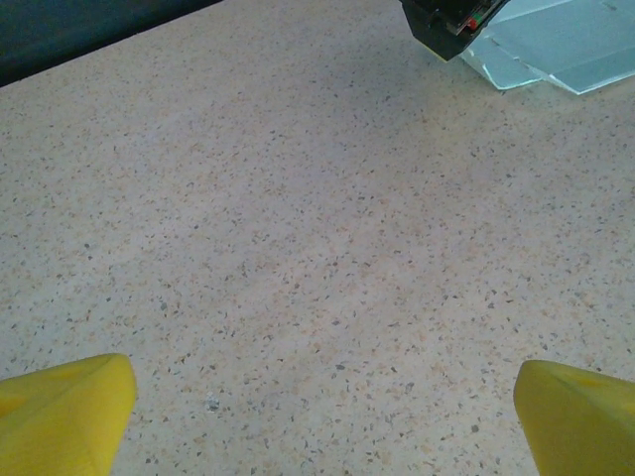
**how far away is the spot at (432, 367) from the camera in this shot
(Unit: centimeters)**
approximately 21.3 centimeters

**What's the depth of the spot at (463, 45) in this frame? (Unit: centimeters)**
approximately 27.5 centimeters

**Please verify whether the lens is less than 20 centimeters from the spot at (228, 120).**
no

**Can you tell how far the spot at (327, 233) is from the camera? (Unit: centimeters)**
approximately 26.9 centimeters

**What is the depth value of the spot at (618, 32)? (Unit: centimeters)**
approximately 38.3 centimeters

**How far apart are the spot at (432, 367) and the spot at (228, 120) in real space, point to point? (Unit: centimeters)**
approximately 26.4 centimeters

